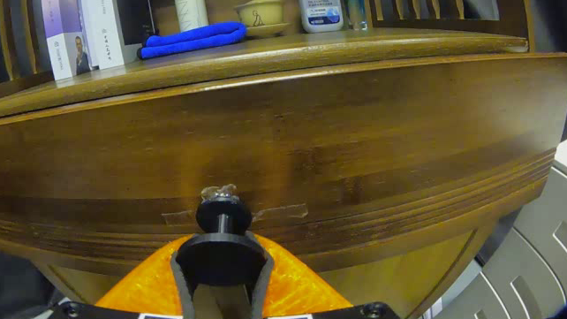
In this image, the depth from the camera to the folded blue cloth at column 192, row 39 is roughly 315 millimetres.
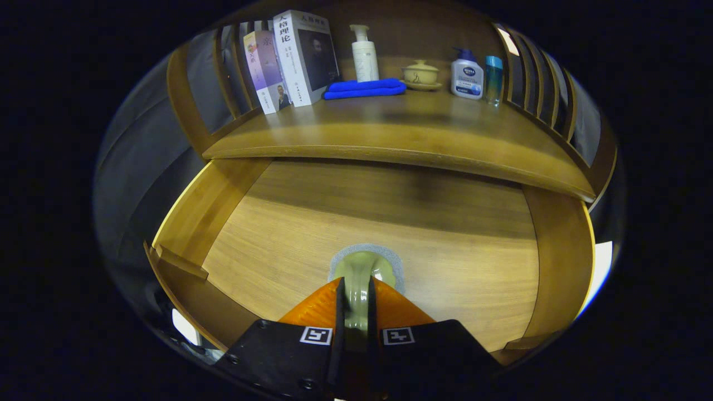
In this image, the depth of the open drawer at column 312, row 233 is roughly 226 millimetres.
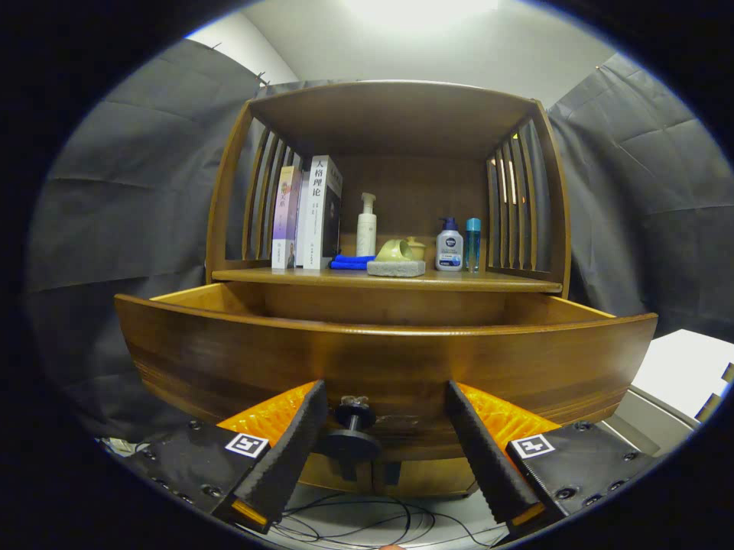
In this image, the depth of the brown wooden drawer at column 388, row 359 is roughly 138 millimetres.
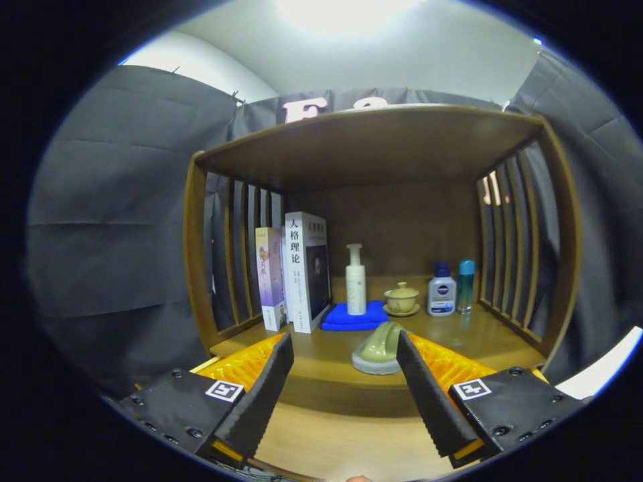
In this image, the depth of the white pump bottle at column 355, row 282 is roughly 471 millimetres.
